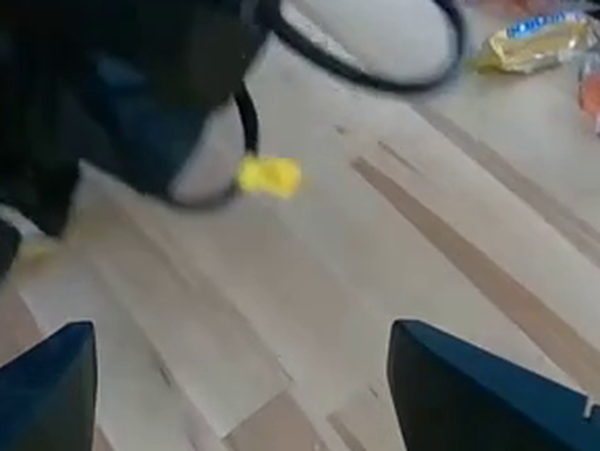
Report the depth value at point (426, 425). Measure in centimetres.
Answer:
9.6cm
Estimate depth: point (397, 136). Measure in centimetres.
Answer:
35.5cm
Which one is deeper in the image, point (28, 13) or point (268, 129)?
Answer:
Point (268, 129)
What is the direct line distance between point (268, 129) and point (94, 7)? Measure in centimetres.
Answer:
18.0cm
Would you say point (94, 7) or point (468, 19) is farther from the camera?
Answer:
Point (468, 19)
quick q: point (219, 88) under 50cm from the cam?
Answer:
Yep
